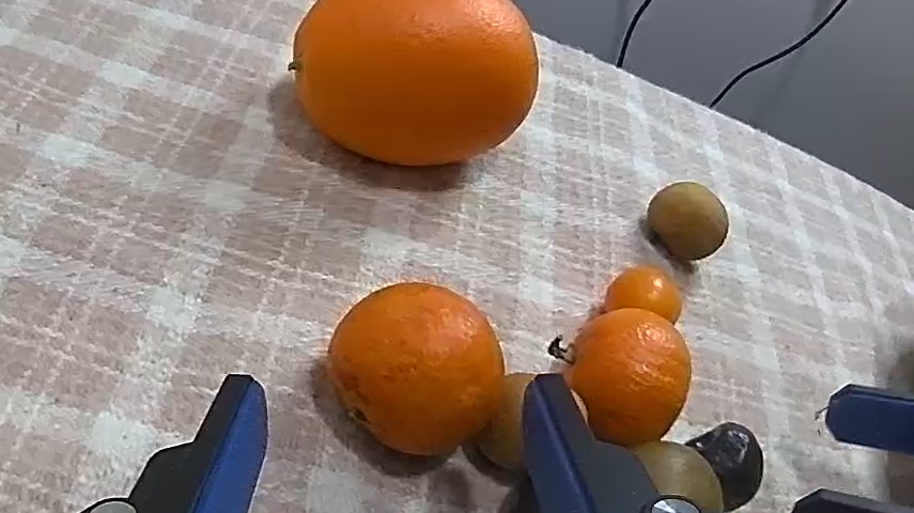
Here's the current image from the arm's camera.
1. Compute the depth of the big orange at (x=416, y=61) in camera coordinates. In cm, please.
I'd estimate 17.8cm.
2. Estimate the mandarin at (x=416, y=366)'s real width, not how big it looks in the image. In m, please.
Maybe 0.036m.
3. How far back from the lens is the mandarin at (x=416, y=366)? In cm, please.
Roughly 13.0cm from the viewpoint.
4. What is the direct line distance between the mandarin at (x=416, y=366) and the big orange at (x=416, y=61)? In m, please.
That's roughly 0.087m.
